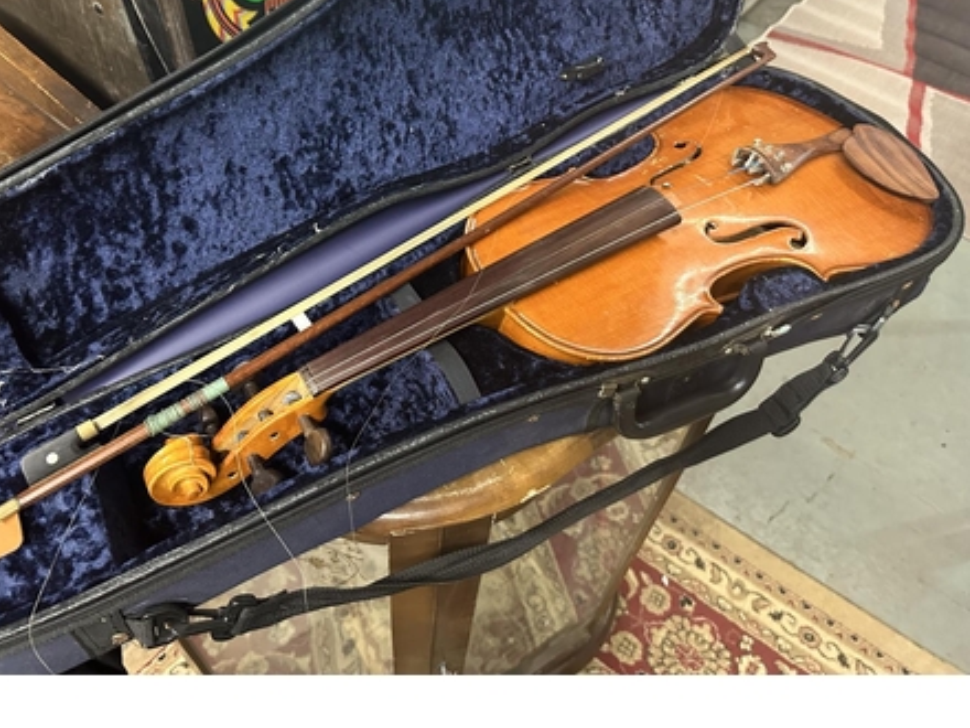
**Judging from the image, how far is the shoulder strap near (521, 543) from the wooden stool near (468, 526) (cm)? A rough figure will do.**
4 cm.

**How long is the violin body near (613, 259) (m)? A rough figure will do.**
0.60 m.

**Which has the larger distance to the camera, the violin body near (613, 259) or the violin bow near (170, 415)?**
The violin body.

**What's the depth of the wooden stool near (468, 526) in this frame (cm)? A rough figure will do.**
71 cm.

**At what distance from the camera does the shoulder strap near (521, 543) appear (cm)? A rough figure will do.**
69 cm.

